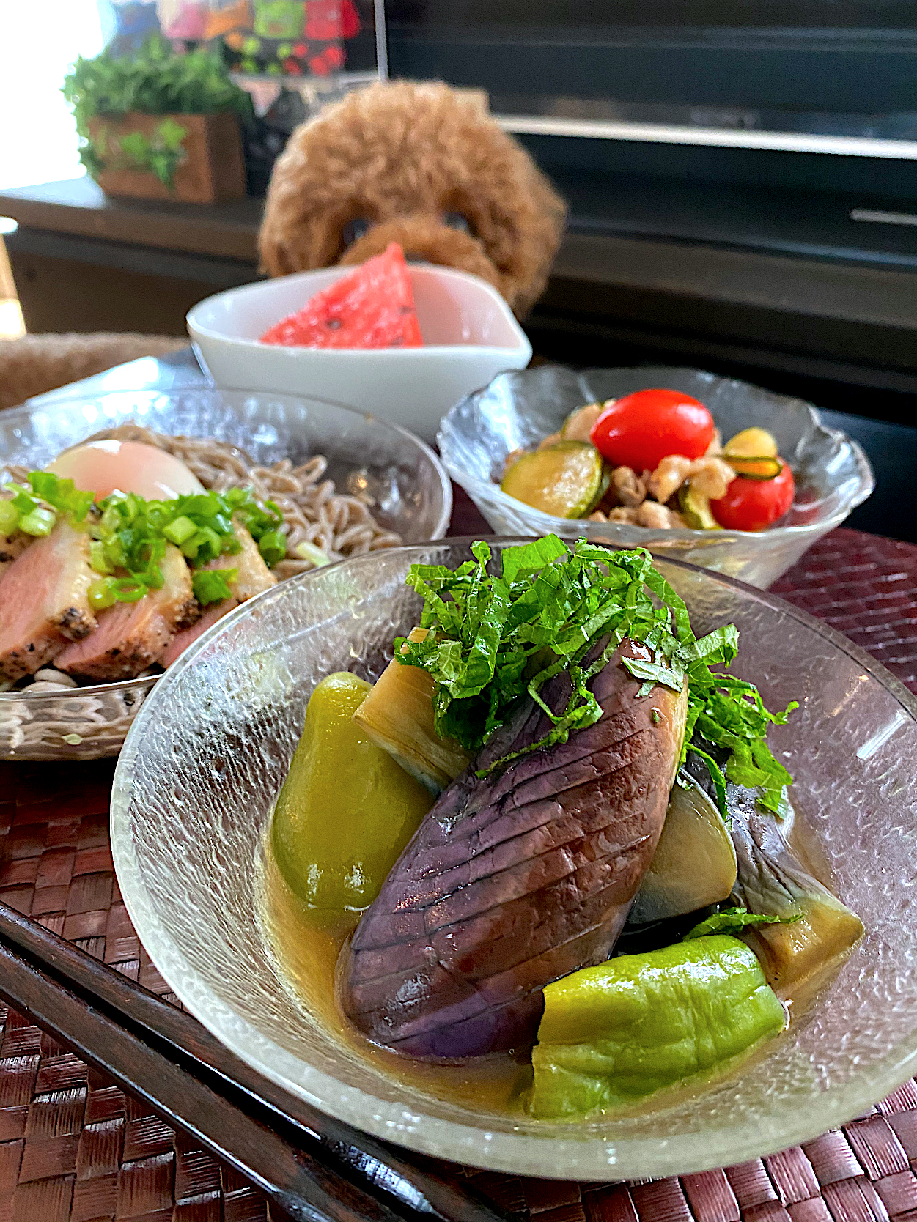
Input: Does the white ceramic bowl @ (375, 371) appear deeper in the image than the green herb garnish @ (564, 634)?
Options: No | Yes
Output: Yes
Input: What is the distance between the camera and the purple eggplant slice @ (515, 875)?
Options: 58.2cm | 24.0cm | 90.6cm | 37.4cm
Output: 24.0cm
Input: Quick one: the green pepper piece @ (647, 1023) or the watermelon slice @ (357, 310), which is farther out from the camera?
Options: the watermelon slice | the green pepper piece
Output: the watermelon slice
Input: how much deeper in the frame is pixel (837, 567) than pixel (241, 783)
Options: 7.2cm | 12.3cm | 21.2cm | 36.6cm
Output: 12.3cm
